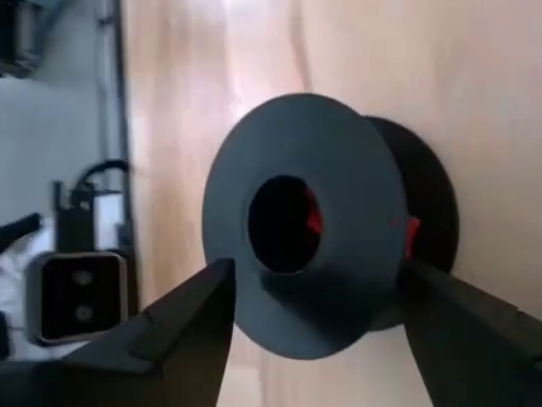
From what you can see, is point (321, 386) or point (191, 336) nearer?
point (191, 336)

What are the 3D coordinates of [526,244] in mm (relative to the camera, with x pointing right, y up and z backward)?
(61, -10, -95)

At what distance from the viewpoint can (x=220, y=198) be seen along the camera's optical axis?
120mm

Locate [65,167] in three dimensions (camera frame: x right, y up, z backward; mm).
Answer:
(-1269, 219, -2556)

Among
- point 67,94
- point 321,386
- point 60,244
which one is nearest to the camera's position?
point 321,386

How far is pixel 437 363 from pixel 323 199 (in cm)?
4.3

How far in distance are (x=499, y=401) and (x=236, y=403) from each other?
0.130 metres

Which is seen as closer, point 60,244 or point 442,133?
point 442,133

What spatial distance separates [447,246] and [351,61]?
6.6 centimetres

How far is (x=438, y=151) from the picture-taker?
0.363 ft

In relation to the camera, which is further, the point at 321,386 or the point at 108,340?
the point at 321,386

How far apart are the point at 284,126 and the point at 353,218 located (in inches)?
1.22

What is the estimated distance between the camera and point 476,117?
10.3cm

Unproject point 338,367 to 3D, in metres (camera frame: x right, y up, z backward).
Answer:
(0.022, -0.054, -0.134)

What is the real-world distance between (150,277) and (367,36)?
0.552 feet

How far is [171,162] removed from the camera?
0.213 metres

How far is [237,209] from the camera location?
0.378 ft

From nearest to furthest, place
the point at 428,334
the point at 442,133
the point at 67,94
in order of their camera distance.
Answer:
the point at 428,334 < the point at 442,133 < the point at 67,94

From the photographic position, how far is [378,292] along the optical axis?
0.089 meters

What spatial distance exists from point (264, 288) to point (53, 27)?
3292mm

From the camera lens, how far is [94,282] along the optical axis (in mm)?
220

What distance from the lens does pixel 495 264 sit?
10.0cm

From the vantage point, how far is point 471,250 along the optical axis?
0.104 metres
